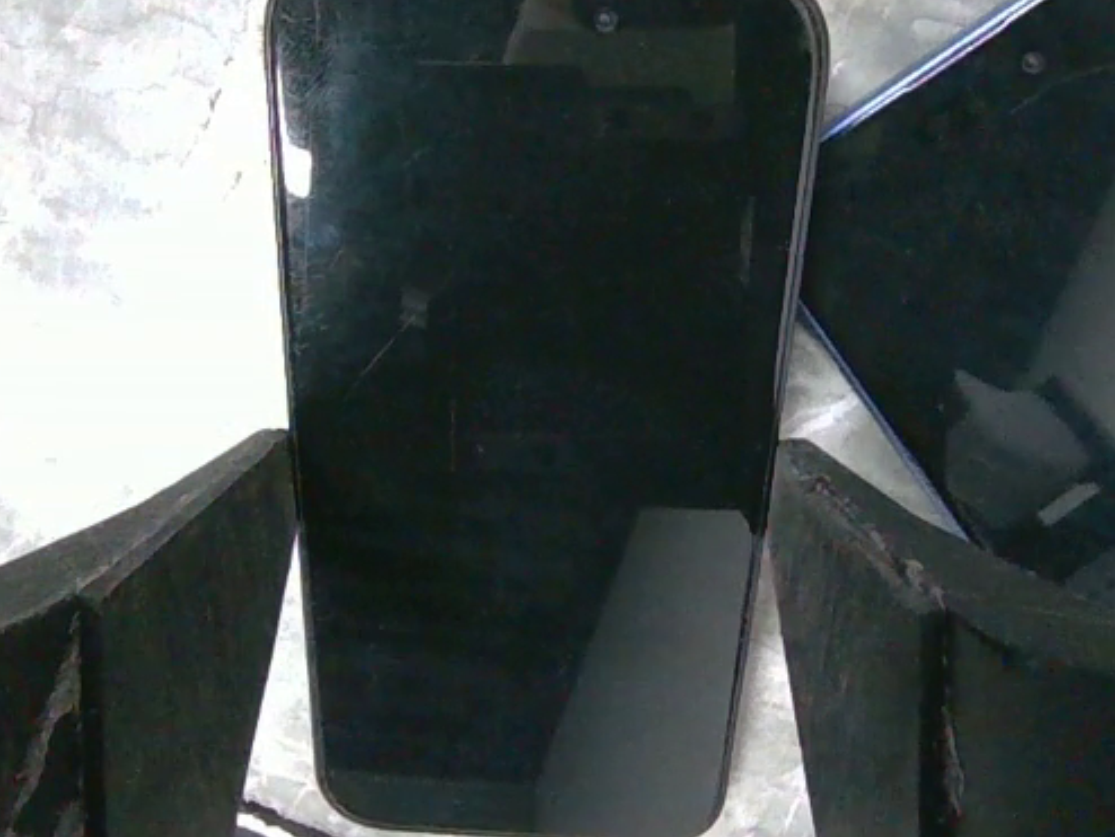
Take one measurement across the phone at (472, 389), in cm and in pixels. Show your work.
Real span: about 6.9 cm
Opposite edges: (289, 378), (776, 408)
Apparent span = sqrt((776 - 289)^2 + (408 - 378)^2) = 488 px
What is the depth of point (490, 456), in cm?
14.2
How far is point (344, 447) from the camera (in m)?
0.143
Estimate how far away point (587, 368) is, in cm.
13.7
